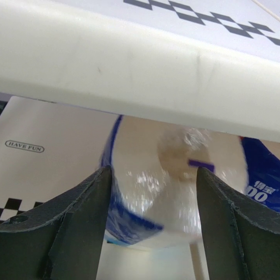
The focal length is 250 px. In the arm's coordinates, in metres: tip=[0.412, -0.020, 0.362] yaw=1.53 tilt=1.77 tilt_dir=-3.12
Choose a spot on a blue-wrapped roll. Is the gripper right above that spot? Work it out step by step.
Blue-wrapped roll: pixel (177, 192)
Going straight down, the gripper lands at: (114, 267)
Gap right in the picture ≈ 0.014 m
Gap up in the picture ≈ -0.009 m, ignoring height (the point only appears above the landing spot because of the viewpoint)
Picture right, in the arm's axes = (cos(yaw), sin(yaw)) = (cos(1.53), sin(1.53)) = (0.041, 0.999)
Picture up, in the arm's axes = (-sin(yaw), cos(yaw)) = (-0.999, 0.041)
Move = gap right · picture right + gap up · picture up = 0.014 · (0.041, 0.999) + (-0.009) · (-0.999, 0.041) = (0.010, 0.014) m
Target = tip + move = (0.412, -0.020) + (0.010, 0.014) = (0.422, -0.006) m
Length of the move = √(0.010² + 0.014²) = 0.017 m
Lined up (within 0.02 m)? 0.017 < 0.02, so yes
